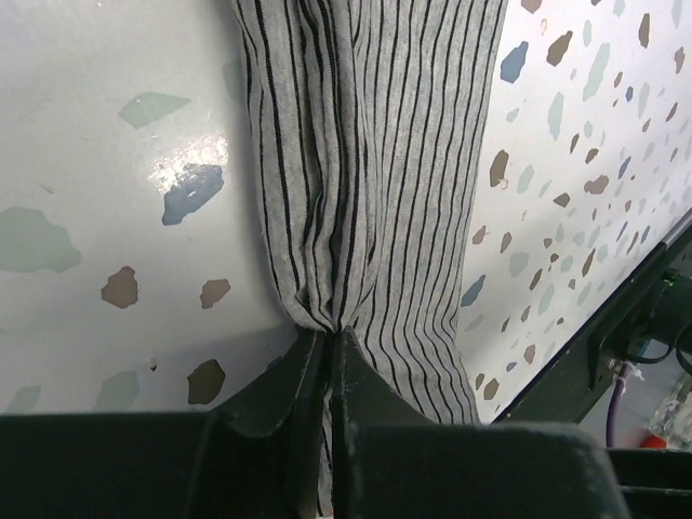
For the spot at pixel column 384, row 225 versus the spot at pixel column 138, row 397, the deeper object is the spot at pixel column 384, row 225.
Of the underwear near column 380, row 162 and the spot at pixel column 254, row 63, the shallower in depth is the spot at pixel column 254, row 63.
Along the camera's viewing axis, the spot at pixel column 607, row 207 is 10.7 in out.
